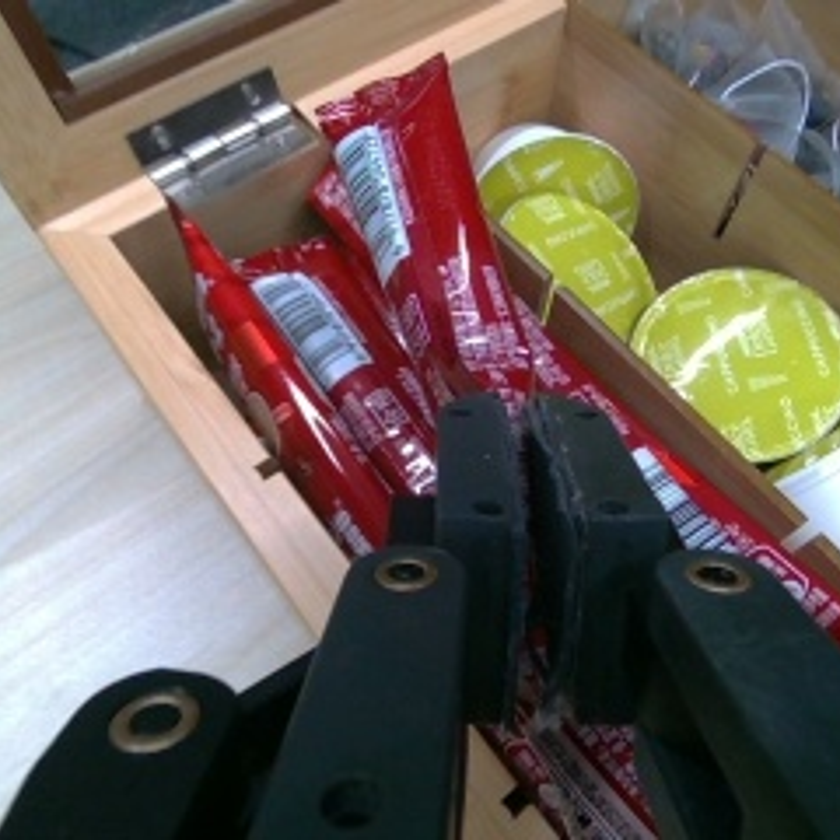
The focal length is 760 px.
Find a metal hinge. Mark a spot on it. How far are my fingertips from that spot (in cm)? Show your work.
Where the fingertips would meet: pixel (516, 470), depth ~ 11.4 cm
Metal hinge: pixel (222, 138), depth ~ 17.8 cm
Ahead = object depth - fingertip depth = 17.8 - 11.4 = 6.4 cm
Right of the fingertips ~ -6.4 cm
Down from the fingertips ~ -7.4 cm
Straight-line distance = sqrt(ahead**2 + right**2 + down**2) = sqrt(6.4**2 + (-6.4)**2 + (-7.4)**2) = 11.7 cm
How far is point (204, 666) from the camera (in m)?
0.194
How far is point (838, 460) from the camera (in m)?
0.164
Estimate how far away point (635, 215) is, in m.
0.221
